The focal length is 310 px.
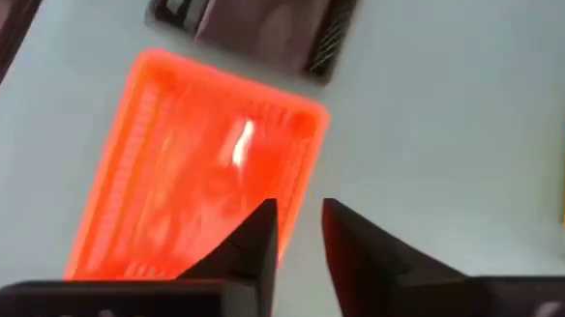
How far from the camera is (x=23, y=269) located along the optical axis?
9.00 inches

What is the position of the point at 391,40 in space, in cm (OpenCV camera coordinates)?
(8.3, -9.0, 24.1)

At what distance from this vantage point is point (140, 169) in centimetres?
22.9

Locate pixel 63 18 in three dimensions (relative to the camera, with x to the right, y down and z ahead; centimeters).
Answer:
(-16.1, -10.3, 22.8)

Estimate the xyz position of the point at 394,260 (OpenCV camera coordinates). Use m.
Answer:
(0.023, 0.021, 0.066)

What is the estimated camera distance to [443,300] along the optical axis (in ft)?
0.151

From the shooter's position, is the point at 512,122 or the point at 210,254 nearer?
the point at 210,254

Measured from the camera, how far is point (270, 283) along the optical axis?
0.262ft

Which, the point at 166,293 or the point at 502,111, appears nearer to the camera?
the point at 166,293

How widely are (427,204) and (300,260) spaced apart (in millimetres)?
107

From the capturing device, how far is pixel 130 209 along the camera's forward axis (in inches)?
8.99

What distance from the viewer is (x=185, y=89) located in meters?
0.231

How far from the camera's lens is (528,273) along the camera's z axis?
24.4cm

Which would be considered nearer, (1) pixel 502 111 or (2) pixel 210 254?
(2) pixel 210 254

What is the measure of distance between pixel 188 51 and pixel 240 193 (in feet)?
0.369

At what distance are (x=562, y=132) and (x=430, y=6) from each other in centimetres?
14.3

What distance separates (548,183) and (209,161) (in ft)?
0.862

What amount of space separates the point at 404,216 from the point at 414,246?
2.5 cm

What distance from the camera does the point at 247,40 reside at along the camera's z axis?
0.235 meters

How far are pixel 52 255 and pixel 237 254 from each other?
0.236 meters

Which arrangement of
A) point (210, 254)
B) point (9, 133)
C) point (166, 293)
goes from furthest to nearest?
point (9, 133) → point (210, 254) → point (166, 293)

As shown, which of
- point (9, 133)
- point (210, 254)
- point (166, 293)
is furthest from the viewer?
point (9, 133)

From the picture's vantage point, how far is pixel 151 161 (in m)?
0.230
